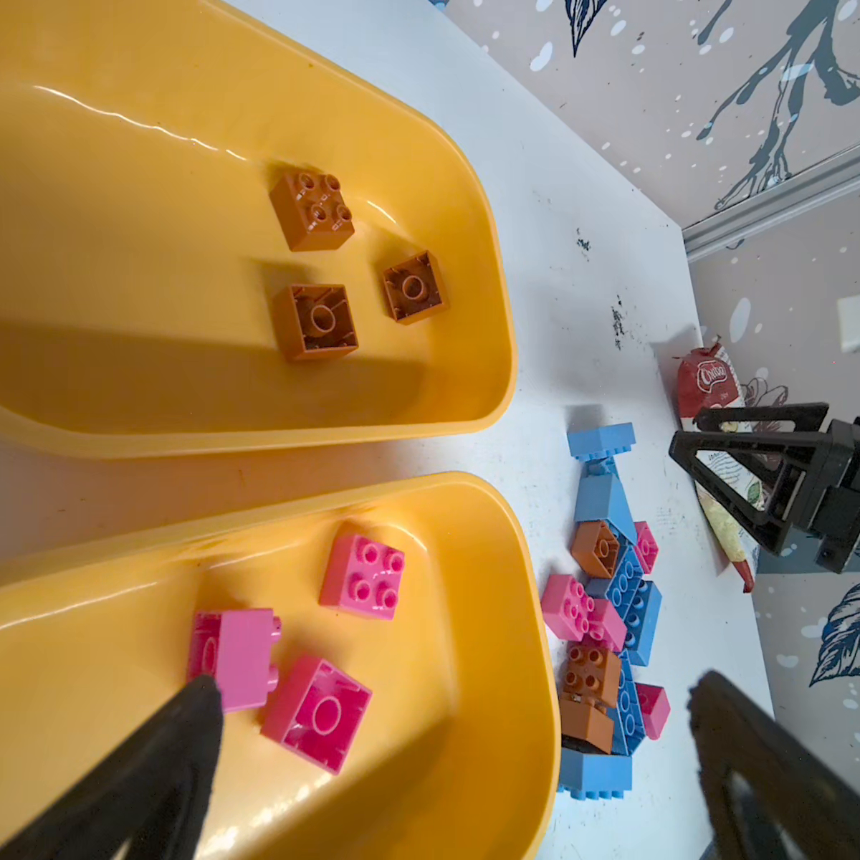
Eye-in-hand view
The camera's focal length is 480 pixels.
To grab the blue lego located at (593, 777) from the side while staying clear of the studded pink cube located at (364, 562), approach from its right or left side, camera's view?

right

Suppose a depth-based mist overlay is applied to the picture. Which of the blue lego located at (593, 777) or the pink lego located at (316, 709) would be hidden less by the mist?

the pink lego

After the wrist spins the camera 180 degrees about its viewing axis, where does the blue lego located at (593, 777) appear, left or right?

left

A curtain is lowered over the photo from its top edge. Which of the pink lego located at (316, 709) or the studded pink cube located at (364, 562) gets covered first?

the studded pink cube

